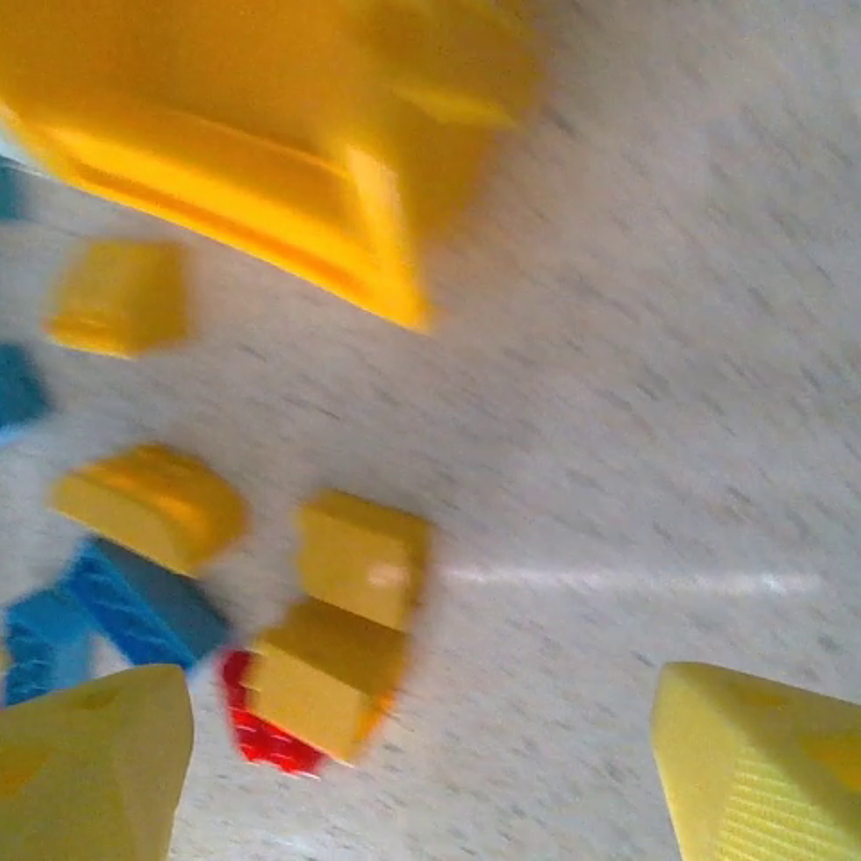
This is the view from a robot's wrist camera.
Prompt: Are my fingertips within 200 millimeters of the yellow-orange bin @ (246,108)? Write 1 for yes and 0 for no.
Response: 1

